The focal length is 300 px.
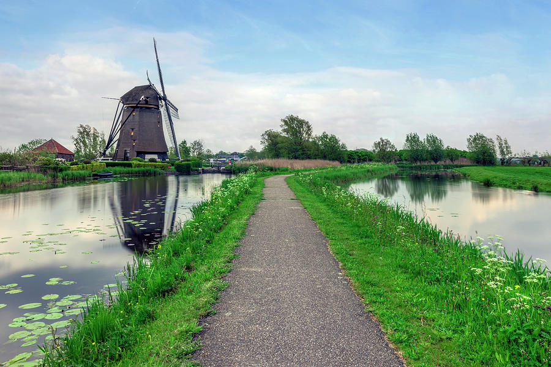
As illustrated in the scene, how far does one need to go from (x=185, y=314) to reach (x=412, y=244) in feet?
14.9

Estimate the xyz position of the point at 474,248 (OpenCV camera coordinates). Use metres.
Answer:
(3.79, 1.23, 5.73)

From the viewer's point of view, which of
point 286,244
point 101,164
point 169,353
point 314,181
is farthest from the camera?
point 101,164

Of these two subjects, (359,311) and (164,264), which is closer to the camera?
(359,311)

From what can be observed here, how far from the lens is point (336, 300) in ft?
12.9

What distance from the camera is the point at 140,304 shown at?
3.84 meters

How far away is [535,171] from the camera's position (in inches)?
1316

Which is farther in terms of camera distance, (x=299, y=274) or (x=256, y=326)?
(x=299, y=274)

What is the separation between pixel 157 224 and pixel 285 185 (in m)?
10.4

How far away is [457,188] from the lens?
70.1ft

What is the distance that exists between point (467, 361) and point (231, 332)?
2.28 meters

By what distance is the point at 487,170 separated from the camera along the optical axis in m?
36.3

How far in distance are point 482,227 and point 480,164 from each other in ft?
202

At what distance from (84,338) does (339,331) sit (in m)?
2.67

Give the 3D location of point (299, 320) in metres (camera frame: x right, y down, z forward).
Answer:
(0.27, 1.55, 3.39)

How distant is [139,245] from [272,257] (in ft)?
13.2

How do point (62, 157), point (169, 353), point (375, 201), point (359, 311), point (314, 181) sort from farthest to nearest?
1. point (62, 157)
2. point (314, 181)
3. point (375, 201)
4. point (359, 311)
5. point (169, 353)

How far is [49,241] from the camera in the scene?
801cm

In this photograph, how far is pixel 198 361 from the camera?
2.73 metres

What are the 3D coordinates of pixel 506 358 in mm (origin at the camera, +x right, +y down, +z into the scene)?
(2067, 1568, 2688)

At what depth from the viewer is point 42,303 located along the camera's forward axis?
4547mm

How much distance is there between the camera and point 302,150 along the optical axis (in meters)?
48.9

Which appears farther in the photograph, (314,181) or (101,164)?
(101,164)
